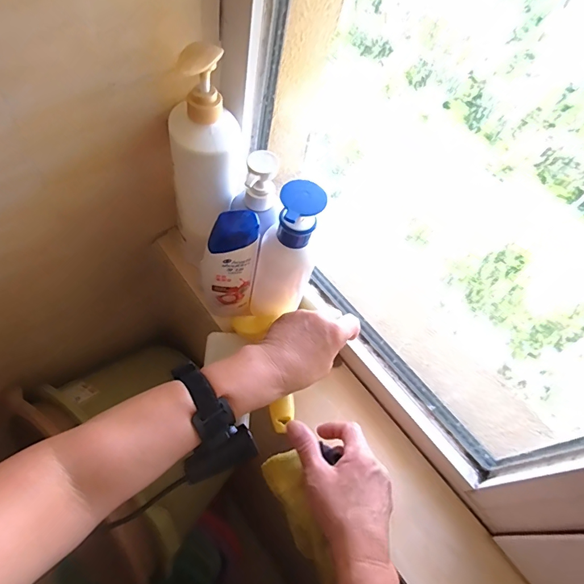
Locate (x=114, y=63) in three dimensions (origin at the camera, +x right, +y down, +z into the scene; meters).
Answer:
(-0.174, -0.222, 0.370)

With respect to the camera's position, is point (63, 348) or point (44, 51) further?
point (63, 348)

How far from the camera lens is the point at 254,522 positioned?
110.5 cm

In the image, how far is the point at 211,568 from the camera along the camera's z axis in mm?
987

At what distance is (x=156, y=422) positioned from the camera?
0.324 meters

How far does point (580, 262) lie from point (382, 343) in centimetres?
29.3

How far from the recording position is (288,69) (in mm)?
527

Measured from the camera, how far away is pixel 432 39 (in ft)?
1.903

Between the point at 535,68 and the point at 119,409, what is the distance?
0.646m

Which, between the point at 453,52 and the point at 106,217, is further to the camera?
the point at 453,52

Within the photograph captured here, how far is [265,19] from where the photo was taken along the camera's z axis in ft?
1.222

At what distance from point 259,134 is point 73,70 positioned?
0.691 feet

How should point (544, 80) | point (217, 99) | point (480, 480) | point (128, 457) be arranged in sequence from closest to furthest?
point (128, 457), point (217, 99), point (480, 480), point (544, 80)

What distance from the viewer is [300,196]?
373mm

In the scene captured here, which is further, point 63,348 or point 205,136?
point 63,348

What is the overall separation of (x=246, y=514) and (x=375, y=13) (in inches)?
46.02

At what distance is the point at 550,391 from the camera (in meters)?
0.551

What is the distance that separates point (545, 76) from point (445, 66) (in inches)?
4.91

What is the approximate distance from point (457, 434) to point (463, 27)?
52.6cm

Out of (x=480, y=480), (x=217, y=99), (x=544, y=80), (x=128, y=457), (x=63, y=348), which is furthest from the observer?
(x=63, y=348)

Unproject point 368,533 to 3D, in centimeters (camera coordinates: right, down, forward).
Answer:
(6.1, 20.4, 35.0)

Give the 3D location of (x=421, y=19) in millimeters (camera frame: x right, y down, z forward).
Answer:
(173, -375, 567)

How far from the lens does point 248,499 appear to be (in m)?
1.134
